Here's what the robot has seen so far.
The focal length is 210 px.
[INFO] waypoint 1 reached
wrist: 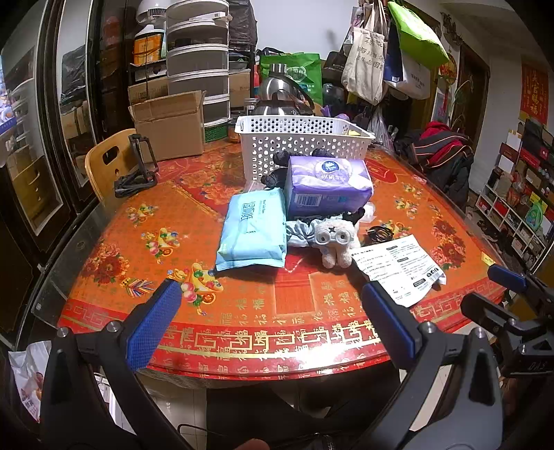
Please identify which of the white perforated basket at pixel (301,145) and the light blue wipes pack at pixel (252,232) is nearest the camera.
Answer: light blue wipes pack
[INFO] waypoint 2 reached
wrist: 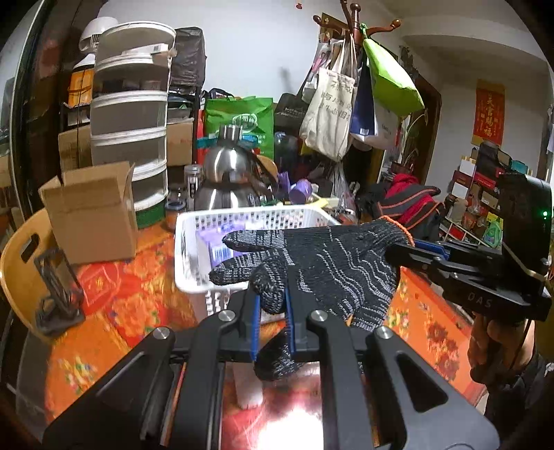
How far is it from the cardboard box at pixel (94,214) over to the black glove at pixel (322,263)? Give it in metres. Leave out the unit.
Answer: 0.429
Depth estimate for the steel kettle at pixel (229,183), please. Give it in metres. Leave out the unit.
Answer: 0.453
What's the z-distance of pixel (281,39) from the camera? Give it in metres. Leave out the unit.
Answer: 1.110
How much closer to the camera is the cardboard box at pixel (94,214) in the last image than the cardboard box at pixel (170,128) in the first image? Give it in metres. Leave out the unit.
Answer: 0.213
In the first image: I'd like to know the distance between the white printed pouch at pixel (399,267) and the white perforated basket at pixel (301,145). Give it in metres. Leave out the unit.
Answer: 0.282
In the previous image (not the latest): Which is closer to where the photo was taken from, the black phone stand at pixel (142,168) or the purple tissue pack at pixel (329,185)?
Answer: purple tissue pack
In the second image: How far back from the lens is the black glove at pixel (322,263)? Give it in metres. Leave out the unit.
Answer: 0.153
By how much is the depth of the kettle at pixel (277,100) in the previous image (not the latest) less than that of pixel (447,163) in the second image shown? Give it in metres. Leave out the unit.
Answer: 1.623
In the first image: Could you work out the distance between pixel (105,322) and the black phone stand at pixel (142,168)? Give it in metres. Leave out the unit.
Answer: 0.349
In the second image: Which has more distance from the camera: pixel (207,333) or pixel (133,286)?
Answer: pixel (133,286)
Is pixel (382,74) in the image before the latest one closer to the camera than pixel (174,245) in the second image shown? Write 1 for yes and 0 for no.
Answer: 0
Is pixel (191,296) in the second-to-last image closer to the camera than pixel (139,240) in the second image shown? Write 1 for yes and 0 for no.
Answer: 1
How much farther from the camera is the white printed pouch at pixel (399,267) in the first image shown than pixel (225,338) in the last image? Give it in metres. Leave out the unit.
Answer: 0.181
